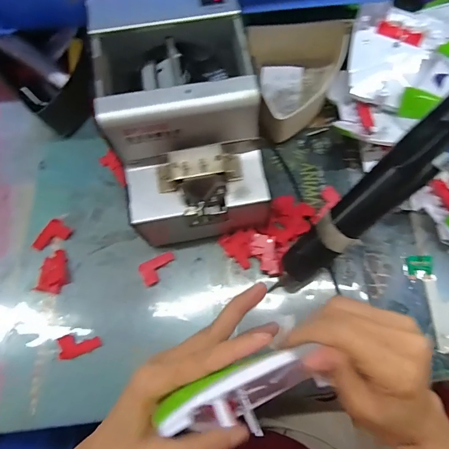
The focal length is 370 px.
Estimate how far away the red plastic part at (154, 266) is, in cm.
38.5
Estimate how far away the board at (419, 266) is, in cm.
39.0
